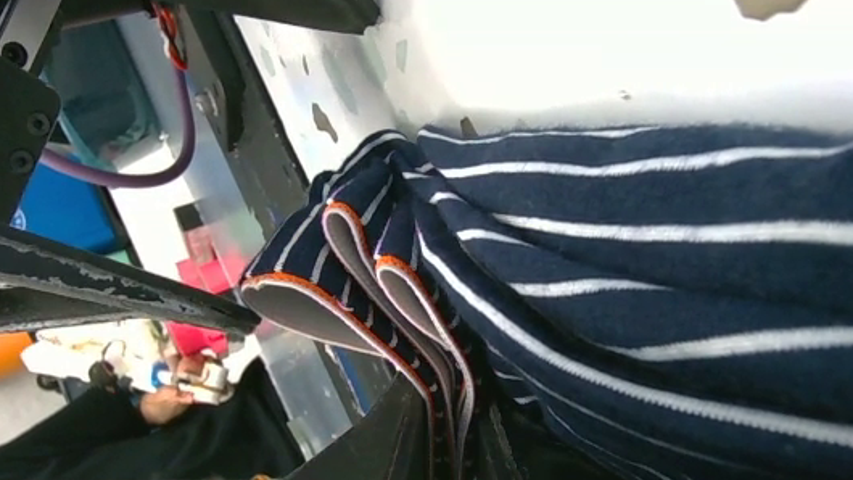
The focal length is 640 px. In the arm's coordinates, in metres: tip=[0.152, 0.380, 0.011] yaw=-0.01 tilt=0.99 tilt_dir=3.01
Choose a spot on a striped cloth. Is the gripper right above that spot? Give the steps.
Striped cloth: at (721, 305)
Spot straight below the gripper: (474, 364)
Gap right in the picture ≈ 0.056 m
Gap up in the picture ≈ 0.072 m
Picture right, in the arm's axes = (cos(yaw), sin(yaw)) = (cos(-0.01), sin(-0.01)) = (1.000, -0.010)
Picture up, in the arm's axes = (-sin(yaw), cos(yaw)) = (0.010, 1.000)
Move = gap right · picture right + gap up · picture up = 0.056 · (1.000, -0.010) + 0.072 · (0.010, 1.000) = (0.057, 0.071) m
New position = tip + move = (0.152, 0.380) + (0.057, 0.071) = (0.209, 0.451) m
Length of the move = √(0.057² + 0.071²) = 0.091 m
Lined up (within 0.02 m)? 0.091 ≥ 0.02, so no
